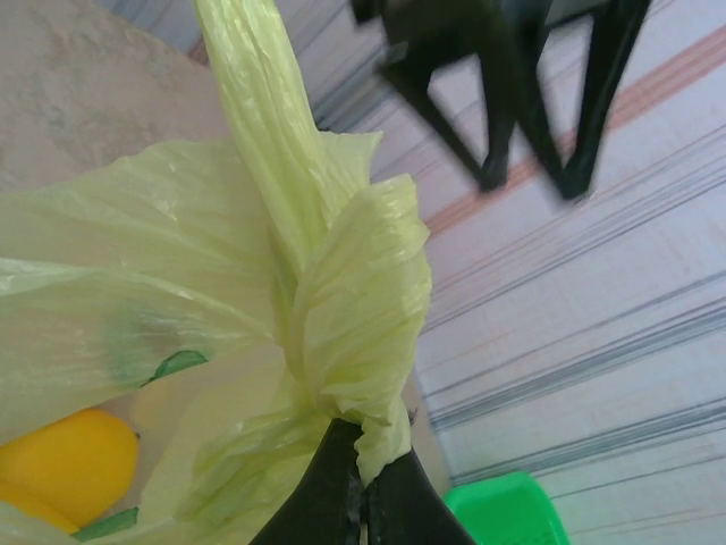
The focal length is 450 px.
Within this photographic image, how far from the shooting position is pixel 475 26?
132 millimetres

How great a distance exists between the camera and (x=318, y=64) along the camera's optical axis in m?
0.738

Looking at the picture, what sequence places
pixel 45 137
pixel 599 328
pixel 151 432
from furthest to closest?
pixel 599 328 → pixel 45 137 → pixel 151 432

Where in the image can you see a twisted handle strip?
(255,126)

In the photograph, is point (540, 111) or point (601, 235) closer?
point (540, 111)

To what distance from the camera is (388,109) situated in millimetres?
781

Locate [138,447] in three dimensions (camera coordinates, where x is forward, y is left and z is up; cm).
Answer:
(29.8, 14.9, -12.0)

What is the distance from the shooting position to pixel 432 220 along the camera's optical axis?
0.690 meters

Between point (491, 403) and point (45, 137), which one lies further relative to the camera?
point (491, 403)

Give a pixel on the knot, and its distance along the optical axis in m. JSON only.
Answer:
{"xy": [342, 285], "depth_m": 0.091}

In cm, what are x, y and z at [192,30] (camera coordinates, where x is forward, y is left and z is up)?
(62.8, 23.8, 33.9)

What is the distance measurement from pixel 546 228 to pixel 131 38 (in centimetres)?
55.6

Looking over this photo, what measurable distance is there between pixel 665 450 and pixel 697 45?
459mm

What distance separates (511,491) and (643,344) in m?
0.220

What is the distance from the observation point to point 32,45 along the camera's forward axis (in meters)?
0.398

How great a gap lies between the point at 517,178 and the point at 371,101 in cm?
31.9

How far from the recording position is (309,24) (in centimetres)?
67.1

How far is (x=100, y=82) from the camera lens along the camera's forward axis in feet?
1.442

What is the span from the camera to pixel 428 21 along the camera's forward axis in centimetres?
14.9
